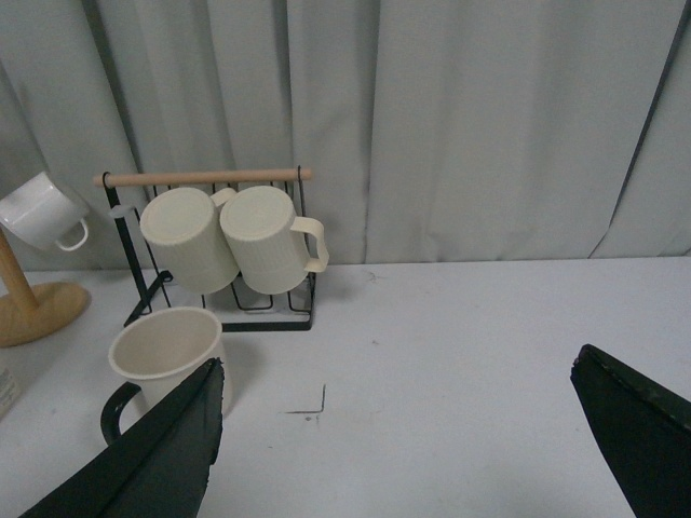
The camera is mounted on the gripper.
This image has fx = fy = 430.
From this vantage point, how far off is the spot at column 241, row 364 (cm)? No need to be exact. around 47 centimetres
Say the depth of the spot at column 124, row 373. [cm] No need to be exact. around 34 centimetres
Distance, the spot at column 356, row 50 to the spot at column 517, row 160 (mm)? around 236 millimetres
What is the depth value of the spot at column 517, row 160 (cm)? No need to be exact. around 53 centimetres
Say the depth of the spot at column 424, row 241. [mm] around 609 millimetres
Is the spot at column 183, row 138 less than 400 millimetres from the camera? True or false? false
